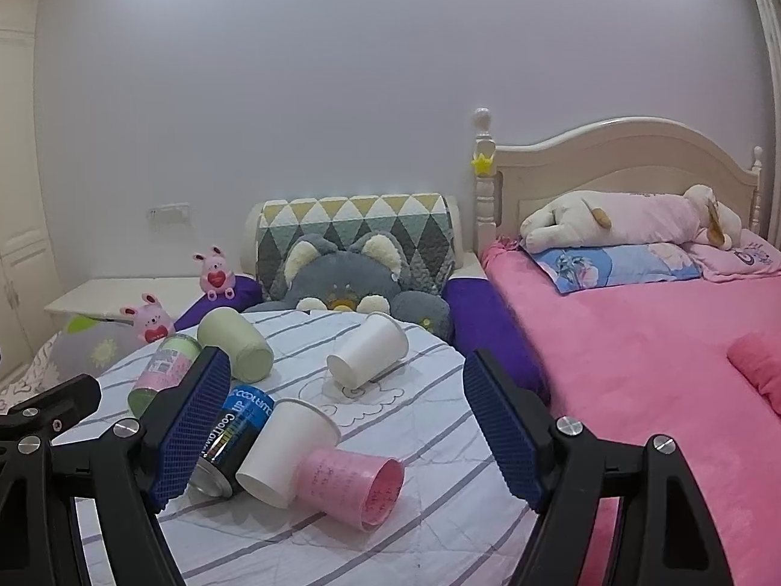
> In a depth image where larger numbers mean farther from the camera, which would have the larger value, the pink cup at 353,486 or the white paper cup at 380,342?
The white paper cup
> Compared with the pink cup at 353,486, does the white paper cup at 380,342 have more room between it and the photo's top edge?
No
